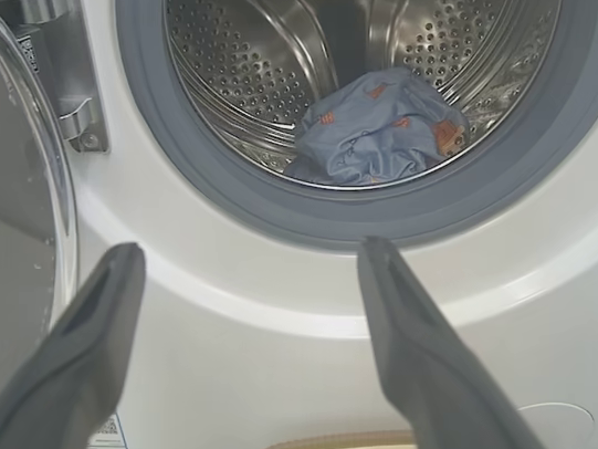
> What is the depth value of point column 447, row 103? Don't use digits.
Twenty-one inches
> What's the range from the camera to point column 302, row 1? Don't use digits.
Twenty-five inches
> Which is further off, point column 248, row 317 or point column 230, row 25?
Point column 230, row 25
